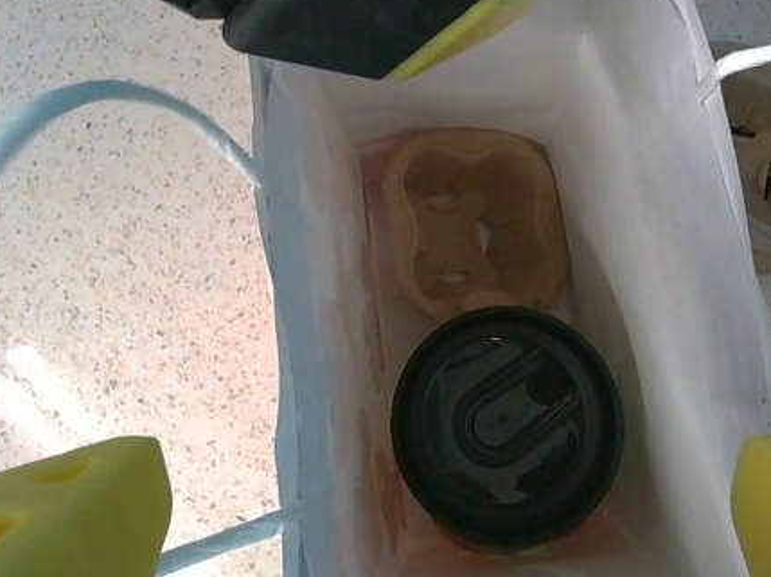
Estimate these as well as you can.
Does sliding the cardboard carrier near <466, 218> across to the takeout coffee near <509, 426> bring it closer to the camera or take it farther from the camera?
Closer.
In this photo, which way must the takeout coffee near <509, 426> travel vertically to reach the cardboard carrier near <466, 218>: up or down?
Up.
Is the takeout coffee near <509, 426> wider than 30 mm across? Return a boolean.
True
